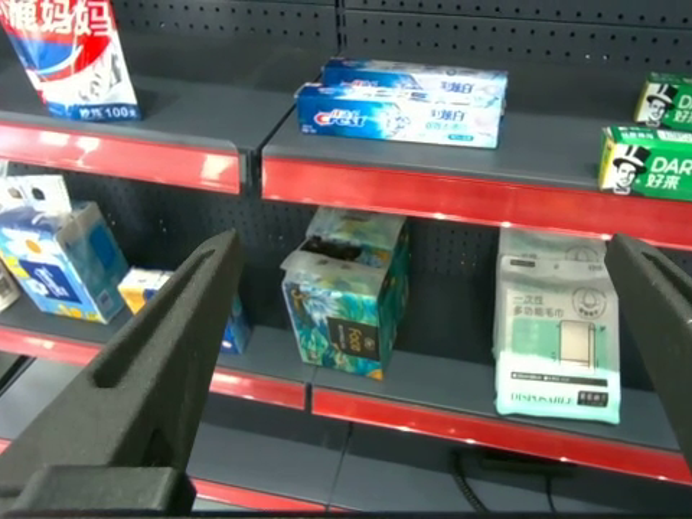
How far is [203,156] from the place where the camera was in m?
0.475

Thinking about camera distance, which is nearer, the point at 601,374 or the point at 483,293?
the point at 601,374

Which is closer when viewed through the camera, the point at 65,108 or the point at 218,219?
the point at 65,108

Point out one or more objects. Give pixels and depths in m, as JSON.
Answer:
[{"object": "blue-white boxes", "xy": [400, 105], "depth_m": 0.446}]

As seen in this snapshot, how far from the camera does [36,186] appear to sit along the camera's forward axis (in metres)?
0.745

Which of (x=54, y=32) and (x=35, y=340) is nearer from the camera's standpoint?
(x=54, y=32)

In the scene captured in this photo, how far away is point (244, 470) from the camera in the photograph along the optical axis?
0.979 m

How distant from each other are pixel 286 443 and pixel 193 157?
2.368 ft

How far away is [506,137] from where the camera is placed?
0.463 metres

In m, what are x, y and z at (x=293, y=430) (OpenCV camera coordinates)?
(-0.110, 0.369, 1.028)

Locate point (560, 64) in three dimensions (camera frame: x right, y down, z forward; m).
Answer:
(0.280, -0.255, 0.595)

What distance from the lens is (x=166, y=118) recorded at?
0.516 meters

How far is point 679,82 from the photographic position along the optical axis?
1.455 feet

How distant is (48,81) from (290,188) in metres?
0.268

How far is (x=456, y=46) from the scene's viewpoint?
2.037ft

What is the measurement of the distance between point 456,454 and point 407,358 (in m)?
0.352

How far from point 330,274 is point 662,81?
427 mm

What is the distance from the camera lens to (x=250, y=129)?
0.490 m
